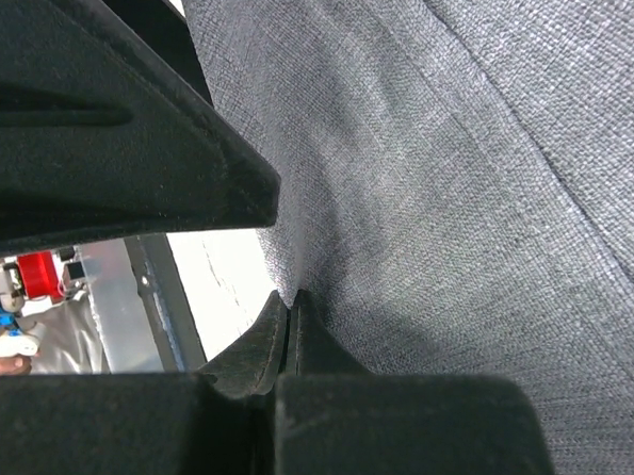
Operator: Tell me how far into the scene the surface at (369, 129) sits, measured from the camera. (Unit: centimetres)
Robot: Approximately 12.3 cm.
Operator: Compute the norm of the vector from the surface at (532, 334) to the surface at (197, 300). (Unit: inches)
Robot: 9.5 in or so.
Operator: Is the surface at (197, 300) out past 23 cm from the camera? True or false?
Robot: True.
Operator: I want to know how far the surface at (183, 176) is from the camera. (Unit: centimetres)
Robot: The camera is 8.2 cm from the surface at (183, 176).
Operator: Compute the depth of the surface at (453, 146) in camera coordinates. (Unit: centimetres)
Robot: That's 10.6 cm.
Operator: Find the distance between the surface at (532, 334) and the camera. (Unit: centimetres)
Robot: The camera is 9.9 cm from the surface at (532, 334).
